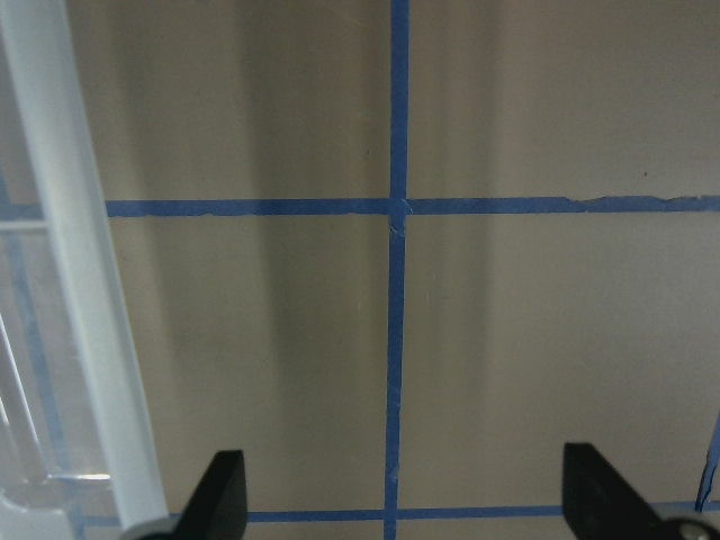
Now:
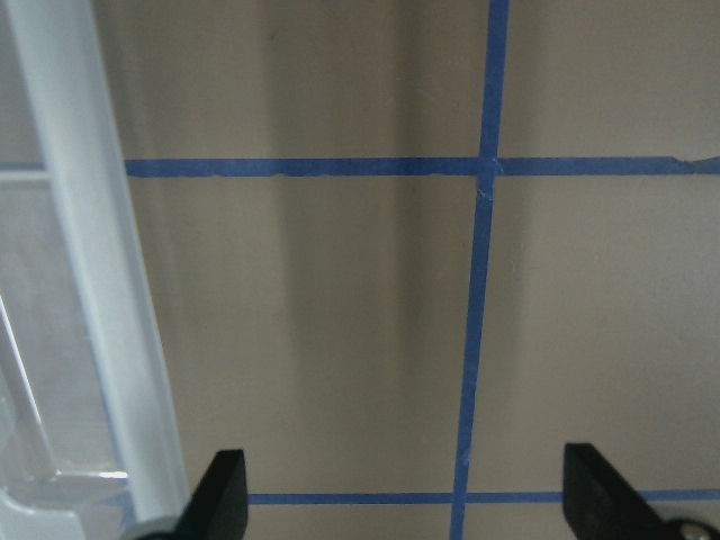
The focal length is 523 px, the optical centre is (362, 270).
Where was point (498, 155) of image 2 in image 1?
[407, 197]
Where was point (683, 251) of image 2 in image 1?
[581, 281]
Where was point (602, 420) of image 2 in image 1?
[519, 438]
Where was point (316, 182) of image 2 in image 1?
[242, 221]
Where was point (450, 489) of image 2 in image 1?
[381, 506]
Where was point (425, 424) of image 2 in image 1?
[355, 444]
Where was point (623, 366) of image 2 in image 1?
[535, 387]
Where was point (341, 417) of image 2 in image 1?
[275, 439]
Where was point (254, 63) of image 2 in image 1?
[182, 115]
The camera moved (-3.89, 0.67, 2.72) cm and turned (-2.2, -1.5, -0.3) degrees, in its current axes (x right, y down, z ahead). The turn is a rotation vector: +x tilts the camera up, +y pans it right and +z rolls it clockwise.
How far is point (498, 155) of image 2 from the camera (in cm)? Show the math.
Same point in image 1: (407, 197)
Lens distortion: small
With the camera's turn undone = (407, 197) rotated by (2.2, 1.5, 0.3) degrees = (422, 176)
Shift in x = 422 - 498 = -76 px
Pixels from centre = 422 - 362 = 60 px
Depth = (focal length * move right - pixels from centre * move ahead) / shift = (523 * (-3.89) - 60 * 2.72) / (-76) = (-2034.47 - 163.2) / (-76) = -2197.67 / (-76) = 28.9 cm
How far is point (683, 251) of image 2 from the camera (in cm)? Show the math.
Same point in image 1: (581, 281)
Lens distortion: small
With the camera's turn undone = (581, 281) rotated by (2.2, 1.5, 0.3) degrees = (597, 262)
Shift in x = 597 - 683 = -86 px
Pixels from centre = 597 - 362 = 235 px
Depth = (focal length * move right - pixels from centre * move ahead) / shift = (523 * (-3.89) - 235 * 2.72) / (-86) = (-2034.47 - 639.2) / (-86) = -2673.67 / (-86) = 31.1 cm
